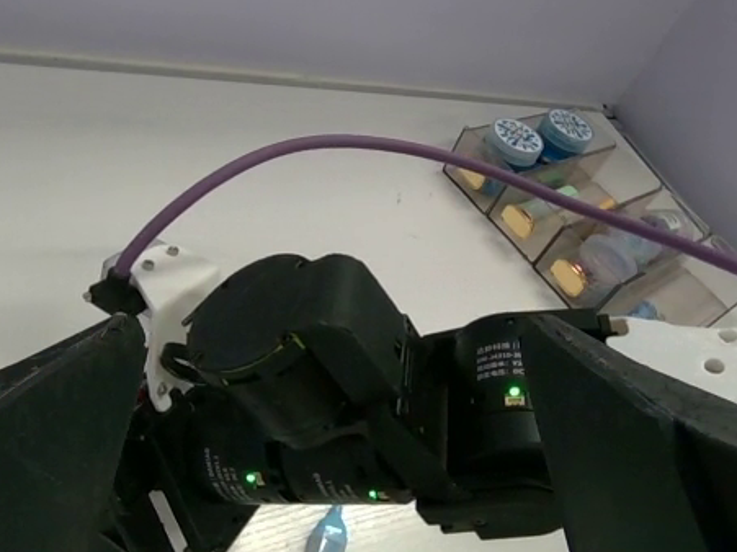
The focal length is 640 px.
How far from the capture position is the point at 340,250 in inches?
23.56

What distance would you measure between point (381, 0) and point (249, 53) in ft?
0.553

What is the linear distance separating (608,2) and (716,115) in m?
0.222

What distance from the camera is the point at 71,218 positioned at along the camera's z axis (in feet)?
1.694

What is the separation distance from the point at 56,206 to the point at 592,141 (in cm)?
62.8

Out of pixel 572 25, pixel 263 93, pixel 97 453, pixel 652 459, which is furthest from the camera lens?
pixel 572 25

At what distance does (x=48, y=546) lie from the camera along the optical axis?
0.106 m

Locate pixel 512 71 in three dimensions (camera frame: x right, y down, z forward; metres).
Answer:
(0.206, -0.294, 0.911)

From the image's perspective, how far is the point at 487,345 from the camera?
10.27 inches

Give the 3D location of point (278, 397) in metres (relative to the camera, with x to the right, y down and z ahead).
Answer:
(-0.030, 0.041, 0.217)

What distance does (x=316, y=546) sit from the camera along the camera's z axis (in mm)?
410

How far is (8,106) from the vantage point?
1.871 feet

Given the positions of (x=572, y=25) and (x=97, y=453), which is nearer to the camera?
(x=97, y=453)

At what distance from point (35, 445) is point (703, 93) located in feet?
3.326

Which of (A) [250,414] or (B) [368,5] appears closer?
(A) [250,414]

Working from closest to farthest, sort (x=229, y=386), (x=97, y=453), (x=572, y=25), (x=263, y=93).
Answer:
1. (x=97, y=453)
2. (x=229, y=386)
3. (x=263, y=93)
4. (x=572, y=25)

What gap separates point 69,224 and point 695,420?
0.517 m

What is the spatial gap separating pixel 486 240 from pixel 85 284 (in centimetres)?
39.9

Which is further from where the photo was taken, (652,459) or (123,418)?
(123,418)

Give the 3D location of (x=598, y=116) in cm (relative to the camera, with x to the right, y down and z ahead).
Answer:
(35.9, -24.8, 99.3)

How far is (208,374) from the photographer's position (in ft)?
0.705

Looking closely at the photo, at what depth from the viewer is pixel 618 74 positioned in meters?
0.990

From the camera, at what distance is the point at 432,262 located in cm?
63.3
